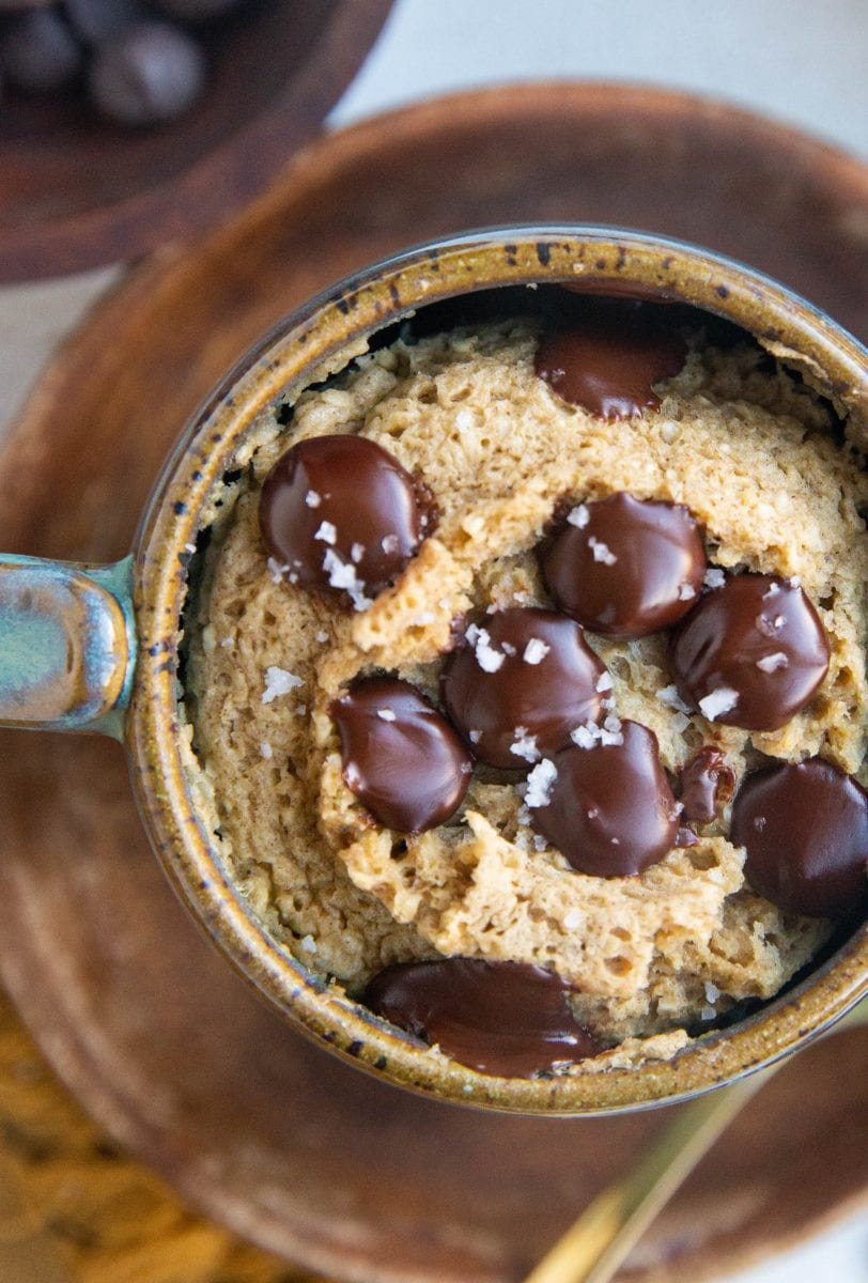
Question: Quick check: width of the melted chocolate chip at column 483, row 1013? Measure in cm.
Answer: 1 cm

Question: Distance of the melted chocolate chip at column 483, row 1013 from the lens? Measure in cm.
Answer: 21 cm

